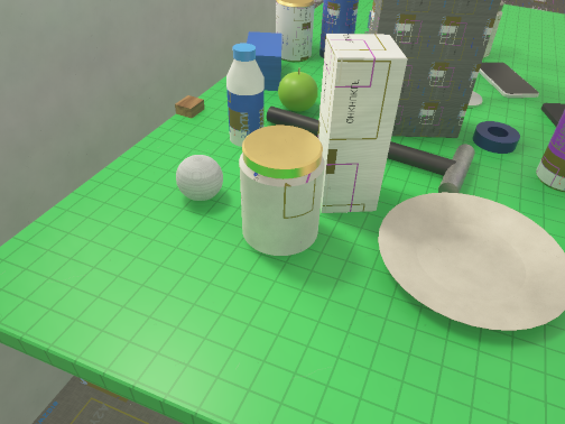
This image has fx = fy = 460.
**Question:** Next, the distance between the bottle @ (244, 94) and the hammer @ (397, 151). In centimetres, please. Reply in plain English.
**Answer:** The bottle @ (244, 94) and the hammer @ (397, 151) sit about 22.7 centimeters from each other.

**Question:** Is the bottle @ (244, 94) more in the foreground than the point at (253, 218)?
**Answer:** No.

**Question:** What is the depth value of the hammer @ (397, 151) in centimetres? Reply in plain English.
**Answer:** Relative to the camera, the hammer @ (397, 151) sits at a depth of 64.8 centimeters.

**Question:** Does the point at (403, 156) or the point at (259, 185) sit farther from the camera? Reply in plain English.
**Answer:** When the point at (403, 156) and the point at (259, 185) are compared by camera distance, the farther is the point at (403, 156).

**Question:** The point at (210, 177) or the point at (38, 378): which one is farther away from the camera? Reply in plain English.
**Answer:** Between the point at (210, 177) and the point at (38, 378), the one lying at greater depth is the point at (38, 378).

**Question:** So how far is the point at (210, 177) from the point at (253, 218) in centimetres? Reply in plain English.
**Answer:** The 3D distance between the point at (210, 177) and the point at (253, 218) comes to 9.9 centimeters.

